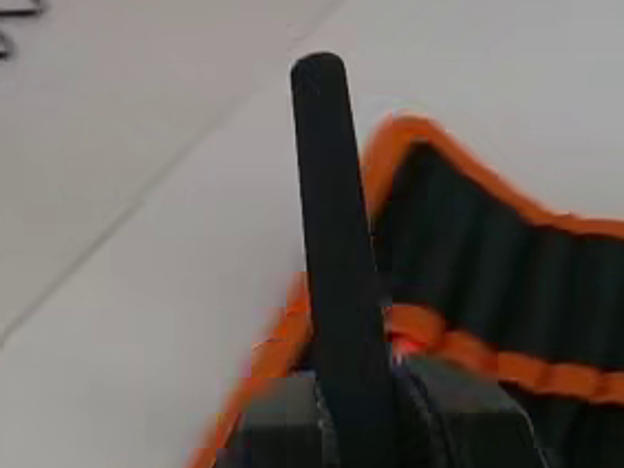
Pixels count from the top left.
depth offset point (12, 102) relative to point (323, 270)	9.6 inches
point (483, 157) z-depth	11.2 inches
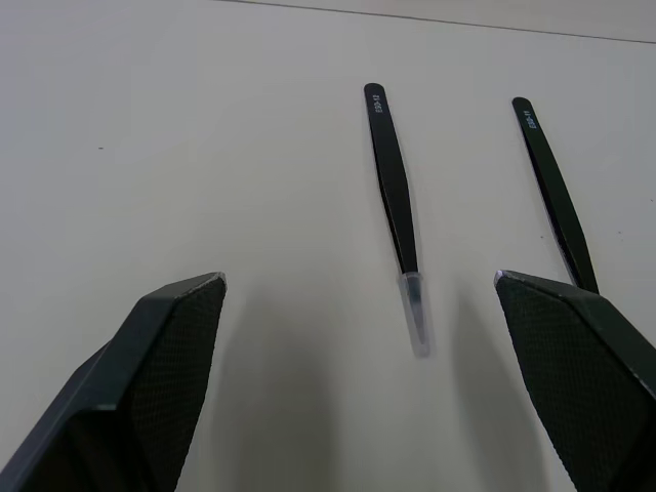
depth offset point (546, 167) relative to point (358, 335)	1.6 inches
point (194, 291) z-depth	3.1 inches
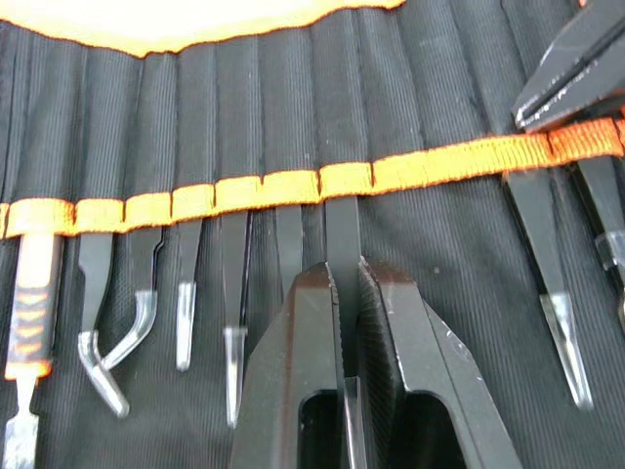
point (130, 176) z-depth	4.8 inches
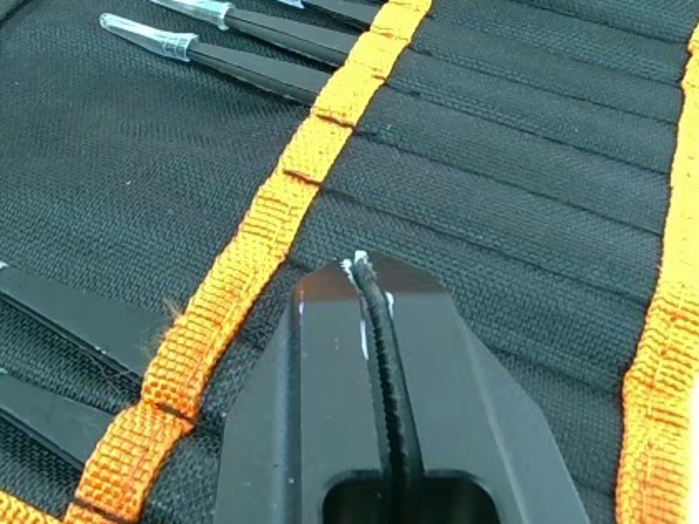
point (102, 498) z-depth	3.6 inches
